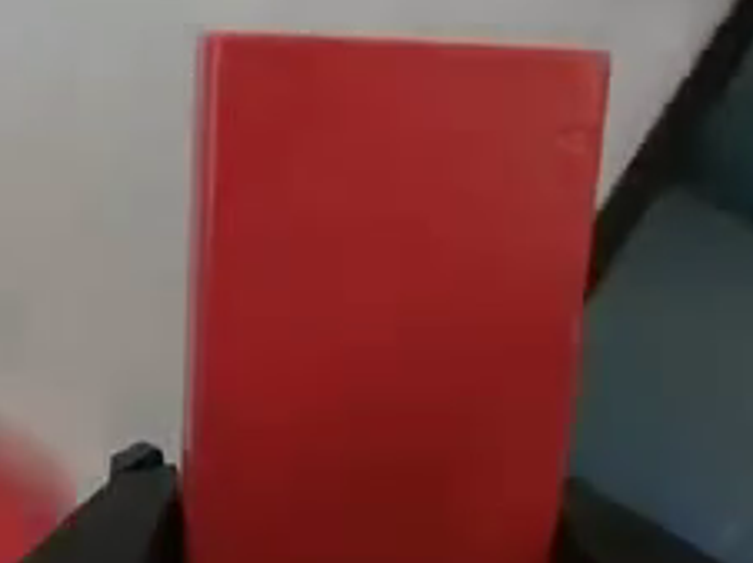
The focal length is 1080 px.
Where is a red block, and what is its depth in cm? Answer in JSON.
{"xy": [394, 151], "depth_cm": 8.0}
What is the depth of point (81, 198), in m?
0.246
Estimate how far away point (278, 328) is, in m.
0.083
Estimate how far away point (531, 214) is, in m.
0.082
